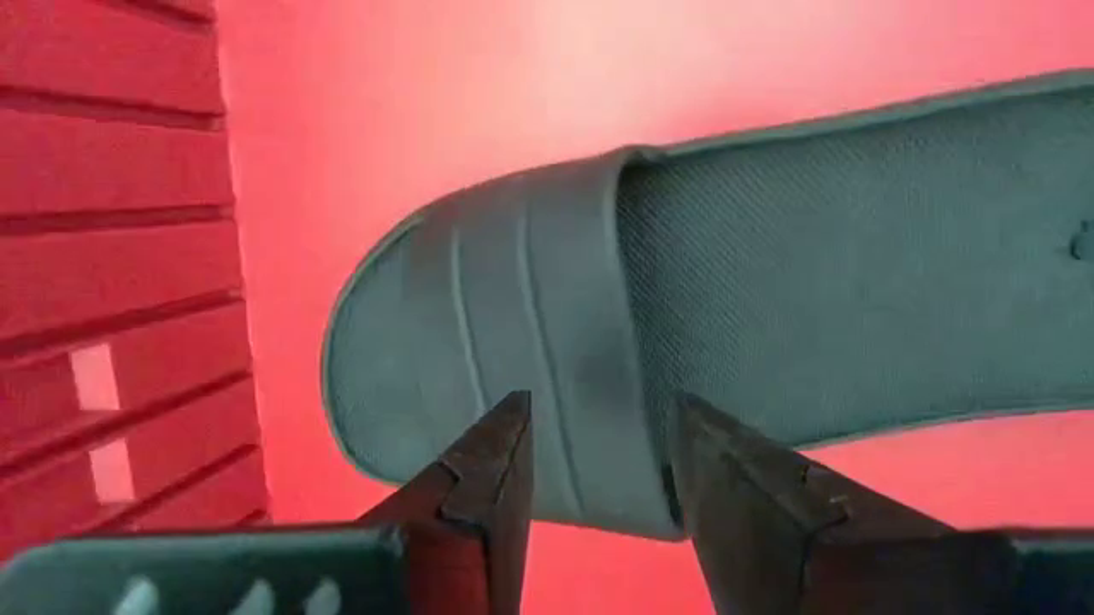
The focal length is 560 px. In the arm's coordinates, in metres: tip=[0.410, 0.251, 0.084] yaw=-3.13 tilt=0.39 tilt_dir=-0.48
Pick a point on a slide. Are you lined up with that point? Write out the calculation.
Slide: at (770, 291)
Where the gripper would land: (650, 350)
Error right in the picture ≈ 0.031 m
Error up in the picture ≈ 0.018 m
Picture right, in the arm's axes = (cos(yaw), sin(yaw)) = (cos(-3.13), sin(-3.13)) = (-1.000, -0.012)
Picture up, in the arm's axes = (-sin(yaw), cos(yaw)) = (0.012, -1.000)
Move = error right · picture right + error up · picture up = 0.031 · (-1.000, -0.012) + 0.018 · (0.012, -1.000) = (-0.031, -0.018) m
New position = tip + move = (0.410, 0.251) + (-0.031, -0.018) = (0.379, 0.233) m
Distance to move = √((-0.031)² + (-0.018)²) = 0.036 m
Lined up (within 0.02 m)? 0.036 ≥ 0.02, so no
